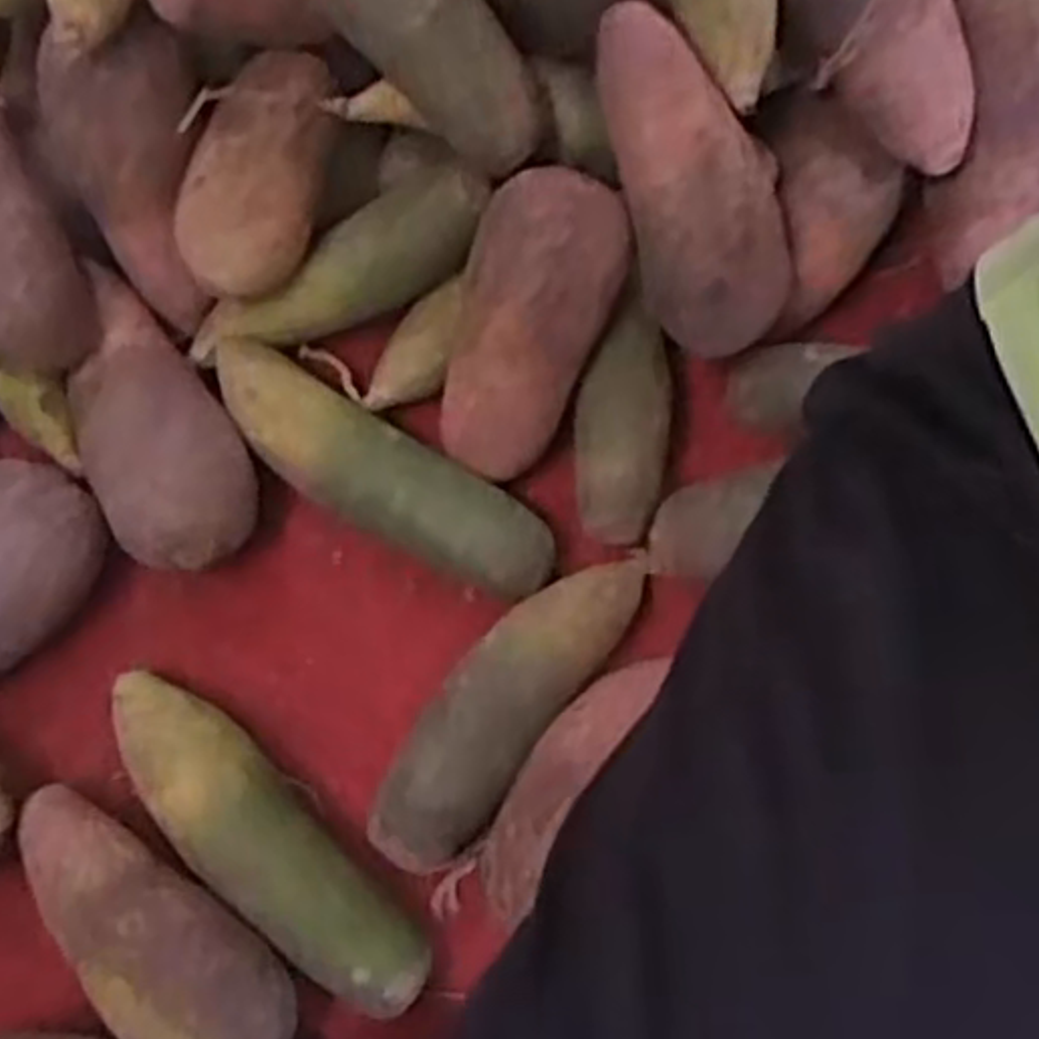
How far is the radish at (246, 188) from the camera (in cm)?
65.9
